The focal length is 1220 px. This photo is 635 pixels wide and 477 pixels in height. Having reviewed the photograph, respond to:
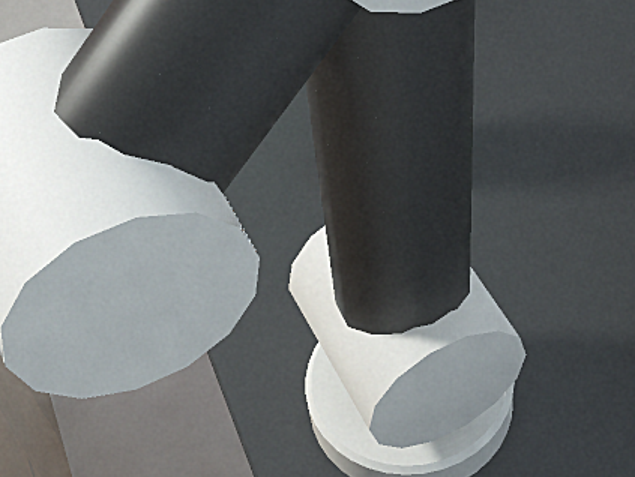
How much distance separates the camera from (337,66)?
20.42 inches

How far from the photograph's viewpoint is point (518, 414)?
2.610 ft

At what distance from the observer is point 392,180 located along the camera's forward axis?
56.6 centimetres

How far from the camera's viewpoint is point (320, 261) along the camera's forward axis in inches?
28.19

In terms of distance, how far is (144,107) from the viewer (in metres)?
0.45

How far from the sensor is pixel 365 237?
23.92 inches

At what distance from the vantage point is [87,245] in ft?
1.42

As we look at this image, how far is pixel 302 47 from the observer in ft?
1.50

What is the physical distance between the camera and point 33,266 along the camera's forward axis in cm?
43.3
